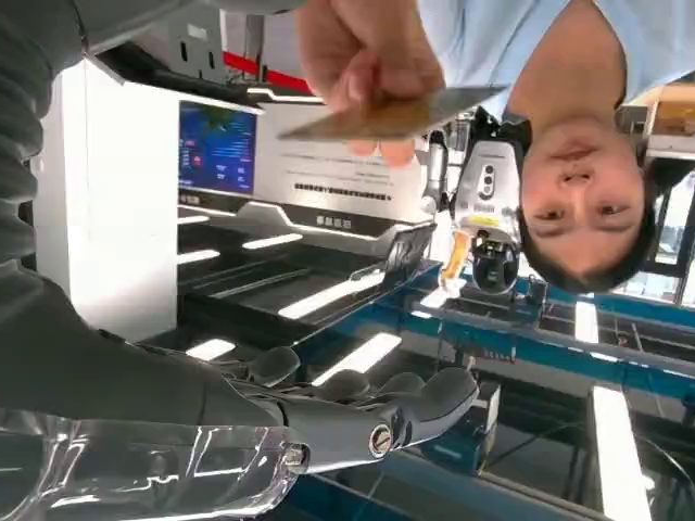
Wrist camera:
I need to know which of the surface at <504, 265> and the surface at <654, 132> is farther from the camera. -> The surface at <654, 132>.
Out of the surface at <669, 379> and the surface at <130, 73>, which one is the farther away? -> The surface at <669, 379>.
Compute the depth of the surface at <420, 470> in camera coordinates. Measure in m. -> 2.27 m.
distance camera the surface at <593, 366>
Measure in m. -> 3.97 m.
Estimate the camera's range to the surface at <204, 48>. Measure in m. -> 1.31 m.
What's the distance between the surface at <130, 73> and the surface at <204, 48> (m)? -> 0.27 m.
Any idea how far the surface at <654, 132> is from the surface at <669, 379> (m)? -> 2.27 m.
